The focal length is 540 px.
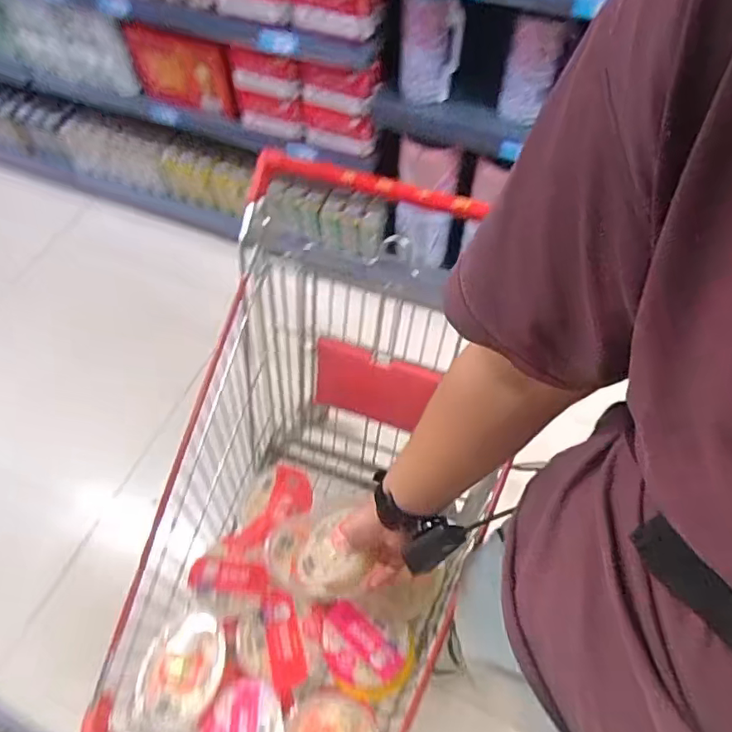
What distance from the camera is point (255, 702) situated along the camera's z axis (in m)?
0.717

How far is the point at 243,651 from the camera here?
0.763 meters

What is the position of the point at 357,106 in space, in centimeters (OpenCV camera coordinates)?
(-2.3, -69.2, 144.5)

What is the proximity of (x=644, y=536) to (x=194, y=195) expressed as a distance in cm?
206.4

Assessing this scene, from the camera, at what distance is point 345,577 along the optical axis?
69.3 cm

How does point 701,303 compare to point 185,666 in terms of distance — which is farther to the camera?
point 185,666

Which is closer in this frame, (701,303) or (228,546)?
(701,303)

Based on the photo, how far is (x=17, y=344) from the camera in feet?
5.840

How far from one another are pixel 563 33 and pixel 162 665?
1.311 metres

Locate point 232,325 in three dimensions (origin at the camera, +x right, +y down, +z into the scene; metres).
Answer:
(-0.208, -0.063, 0.844)

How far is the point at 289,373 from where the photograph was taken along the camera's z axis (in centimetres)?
101.8

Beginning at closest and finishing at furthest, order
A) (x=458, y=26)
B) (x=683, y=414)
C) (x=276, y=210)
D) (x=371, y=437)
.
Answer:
(x=683, y=414), (x=371, y=437), (x=458, y=26), (x=276, y=210)

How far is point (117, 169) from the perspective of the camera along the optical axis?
220.6cm

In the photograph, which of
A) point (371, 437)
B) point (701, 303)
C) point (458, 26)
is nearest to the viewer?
point (701, 303)

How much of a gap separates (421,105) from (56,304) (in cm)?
136.4

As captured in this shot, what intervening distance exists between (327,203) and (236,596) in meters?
1.246

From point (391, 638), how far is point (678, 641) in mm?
556

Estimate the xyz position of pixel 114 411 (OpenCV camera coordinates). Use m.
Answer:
(-0.927, 0.166, 1.998)

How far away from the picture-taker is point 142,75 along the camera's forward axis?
1721 mm

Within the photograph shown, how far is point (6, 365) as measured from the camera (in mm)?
1764

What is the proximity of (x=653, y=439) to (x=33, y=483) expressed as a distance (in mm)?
2067

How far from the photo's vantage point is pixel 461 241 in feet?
5.565

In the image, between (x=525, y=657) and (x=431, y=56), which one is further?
(x=431, y=56)
